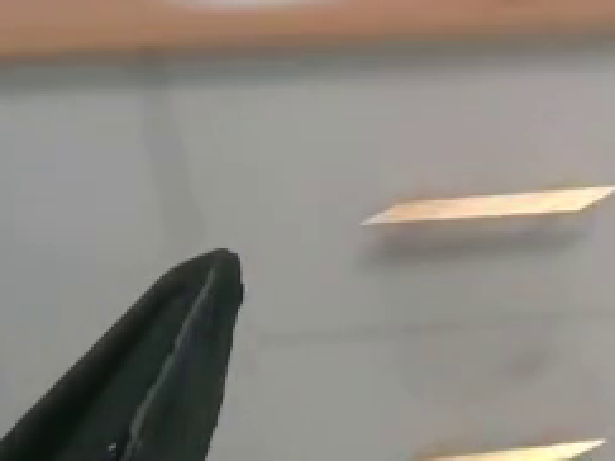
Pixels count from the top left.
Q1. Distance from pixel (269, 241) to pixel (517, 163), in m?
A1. About 0.175 m.

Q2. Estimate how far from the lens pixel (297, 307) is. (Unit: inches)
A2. About 23.8 in.

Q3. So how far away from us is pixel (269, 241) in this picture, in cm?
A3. About 58.1 cm.

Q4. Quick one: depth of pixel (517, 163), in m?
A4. About 0.537 m.

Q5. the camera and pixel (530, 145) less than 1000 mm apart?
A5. Yes.

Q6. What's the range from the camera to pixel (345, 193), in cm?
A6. About 55.8 cm.

